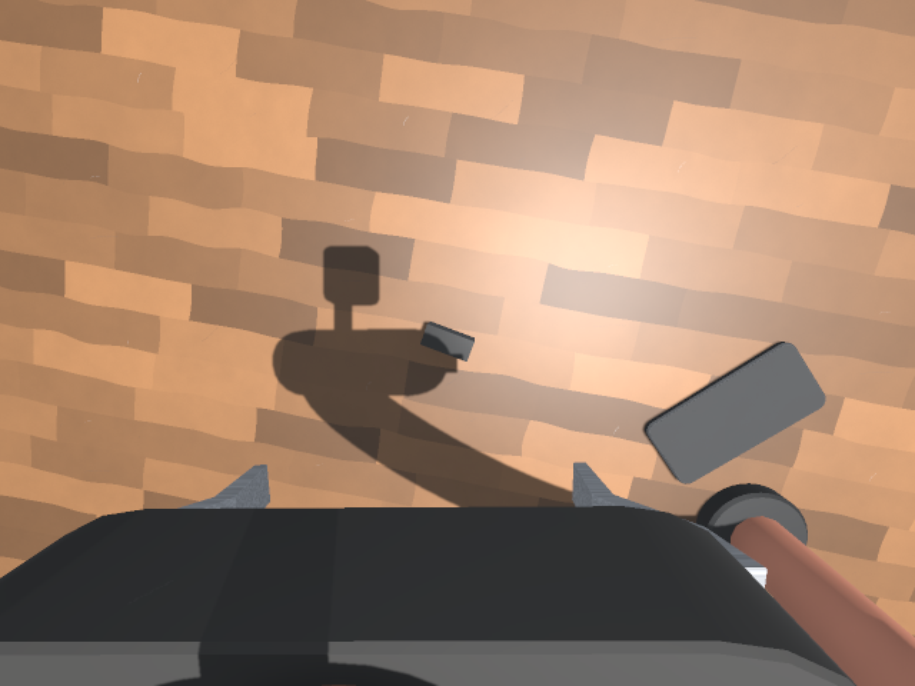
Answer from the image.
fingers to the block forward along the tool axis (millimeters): 229
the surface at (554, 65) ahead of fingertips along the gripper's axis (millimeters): 251
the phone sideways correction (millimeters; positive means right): +257
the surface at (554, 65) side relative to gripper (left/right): right
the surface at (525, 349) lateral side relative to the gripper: right
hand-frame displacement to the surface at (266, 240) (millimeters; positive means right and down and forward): (-163, -95, +260)
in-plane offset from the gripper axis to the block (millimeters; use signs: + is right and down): (+2, -8)
